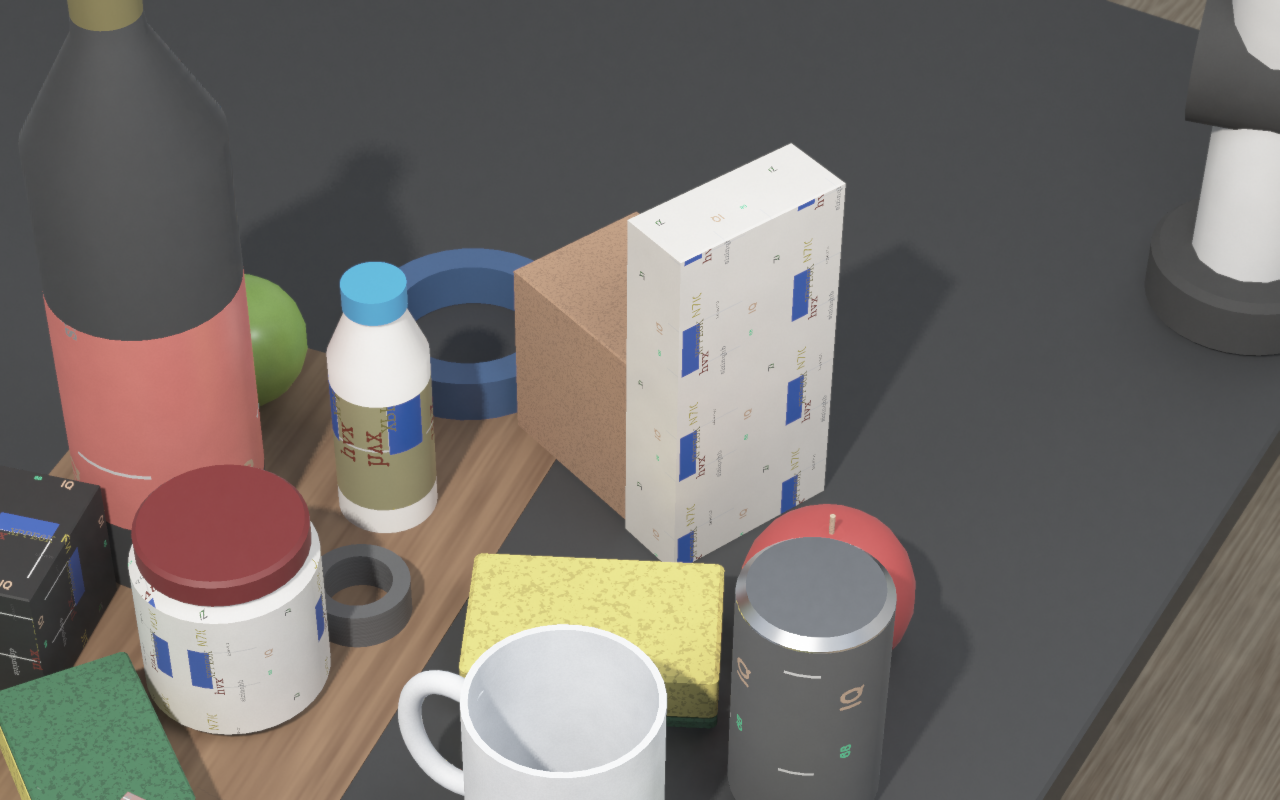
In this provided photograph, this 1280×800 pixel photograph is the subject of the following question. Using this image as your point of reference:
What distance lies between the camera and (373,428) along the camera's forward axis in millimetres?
1312

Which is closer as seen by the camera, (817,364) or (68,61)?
(68,61)

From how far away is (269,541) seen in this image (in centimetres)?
121.6

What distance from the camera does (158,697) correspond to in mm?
1259

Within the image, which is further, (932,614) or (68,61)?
(932,614)

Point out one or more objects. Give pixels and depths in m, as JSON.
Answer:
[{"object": "can", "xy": [810, 672], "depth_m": 1.149}]

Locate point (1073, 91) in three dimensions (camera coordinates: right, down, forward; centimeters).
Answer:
(24.9, -17.7, 163.4)

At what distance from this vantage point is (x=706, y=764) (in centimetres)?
125.2

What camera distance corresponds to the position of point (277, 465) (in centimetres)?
139.2

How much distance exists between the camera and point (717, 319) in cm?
125.3

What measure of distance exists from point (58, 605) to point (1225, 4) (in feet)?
2.026

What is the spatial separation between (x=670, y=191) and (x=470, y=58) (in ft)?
0.559

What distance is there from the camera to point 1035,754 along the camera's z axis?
125.7 centimetres

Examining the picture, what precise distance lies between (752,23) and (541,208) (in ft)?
0.708

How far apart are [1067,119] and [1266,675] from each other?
84.3 centimetres

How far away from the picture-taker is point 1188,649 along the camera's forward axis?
2.336 metres

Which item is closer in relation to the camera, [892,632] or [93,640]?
[892,632]

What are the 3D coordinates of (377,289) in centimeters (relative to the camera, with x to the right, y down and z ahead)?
(-11.8, -5.0, 128.2)
